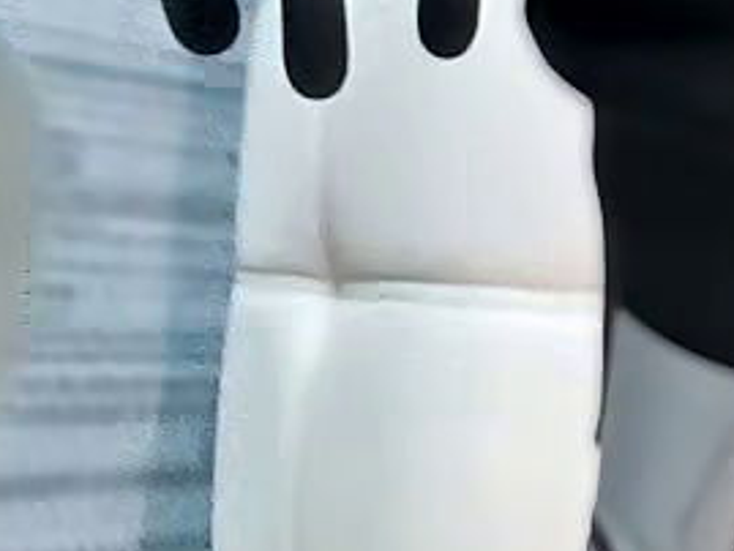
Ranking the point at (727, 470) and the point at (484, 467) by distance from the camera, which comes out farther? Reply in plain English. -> Of the point at (727, 470) and the point at (484, 467), the one sitting further away is the point at (484, 467).
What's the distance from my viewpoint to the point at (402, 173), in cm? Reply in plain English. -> The point at (402, 173) is at a depth of 38.6 cm.
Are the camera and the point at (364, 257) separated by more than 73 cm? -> No.
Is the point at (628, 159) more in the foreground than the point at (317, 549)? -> Yes.
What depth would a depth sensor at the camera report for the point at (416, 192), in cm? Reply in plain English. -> Relative to the camera, the point at (416, 192) sits at a depth of 37.4 cm.
